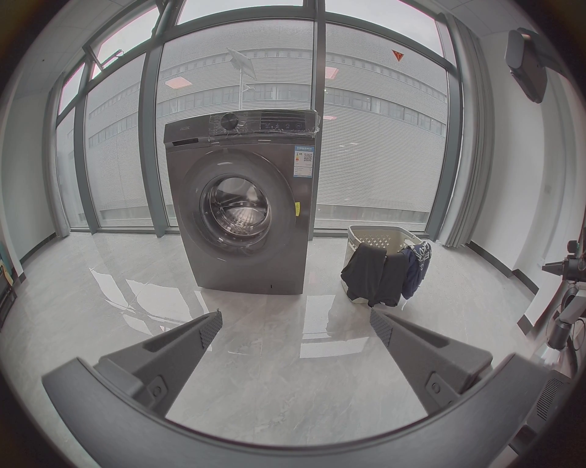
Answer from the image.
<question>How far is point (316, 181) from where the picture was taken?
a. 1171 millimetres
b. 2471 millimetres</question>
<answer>a</answer>
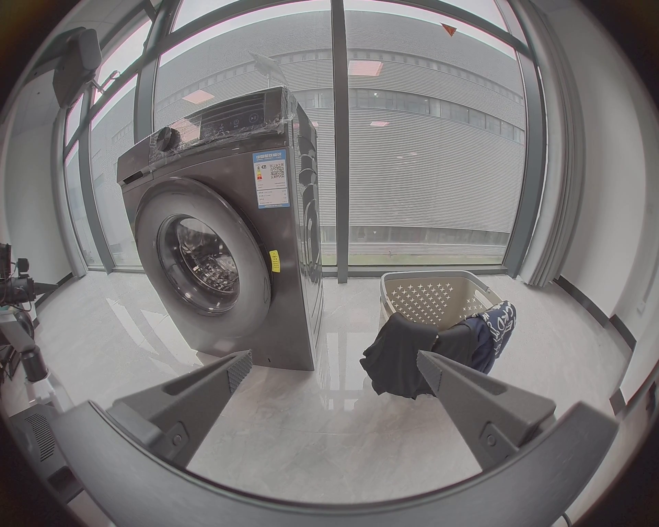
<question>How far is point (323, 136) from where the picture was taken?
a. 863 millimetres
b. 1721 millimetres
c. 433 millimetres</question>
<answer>a</answer>
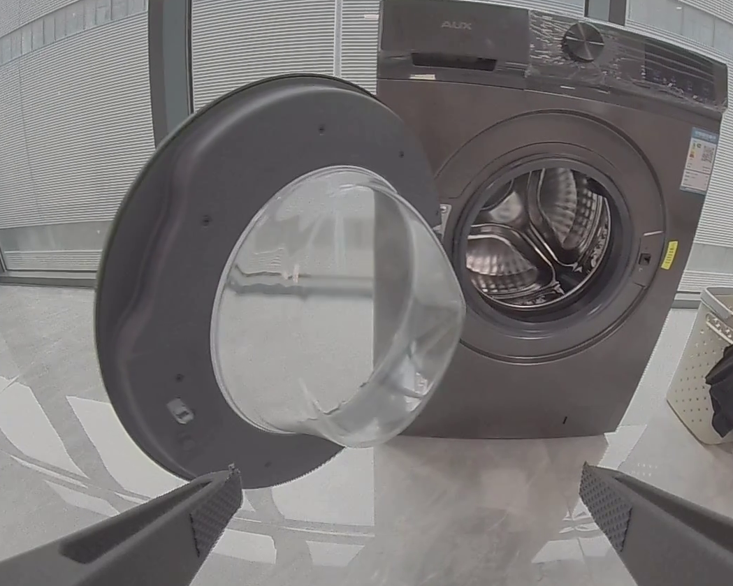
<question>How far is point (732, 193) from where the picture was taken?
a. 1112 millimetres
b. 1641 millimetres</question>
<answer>a</answer>
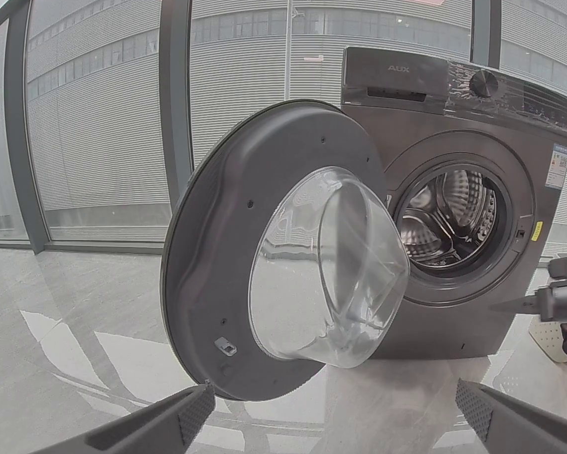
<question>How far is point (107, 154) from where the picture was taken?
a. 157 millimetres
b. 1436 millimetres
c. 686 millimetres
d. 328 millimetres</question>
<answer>b</answer>
